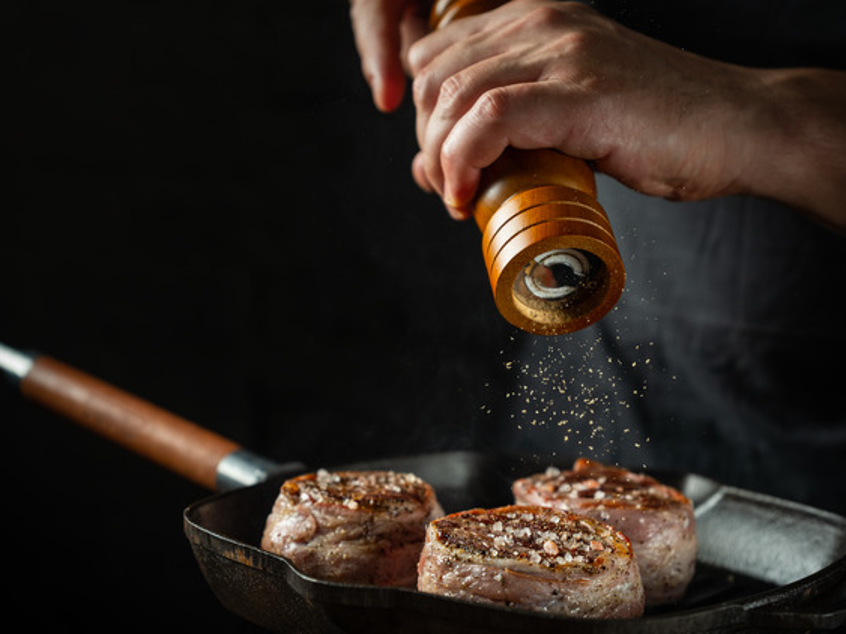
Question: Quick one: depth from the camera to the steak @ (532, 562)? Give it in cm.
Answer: ~41.5 centimeters

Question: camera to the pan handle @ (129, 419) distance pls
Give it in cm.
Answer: ~58.6 centimeters

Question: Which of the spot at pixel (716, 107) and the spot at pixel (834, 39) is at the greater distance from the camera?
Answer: the spot at pixel (834, 39)

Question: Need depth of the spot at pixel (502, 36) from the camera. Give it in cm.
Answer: ~46.2 centimeters

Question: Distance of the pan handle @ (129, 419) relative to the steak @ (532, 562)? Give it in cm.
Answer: ~24.4 centimeters

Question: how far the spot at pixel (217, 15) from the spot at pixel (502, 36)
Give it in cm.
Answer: ~35.8 centimeters

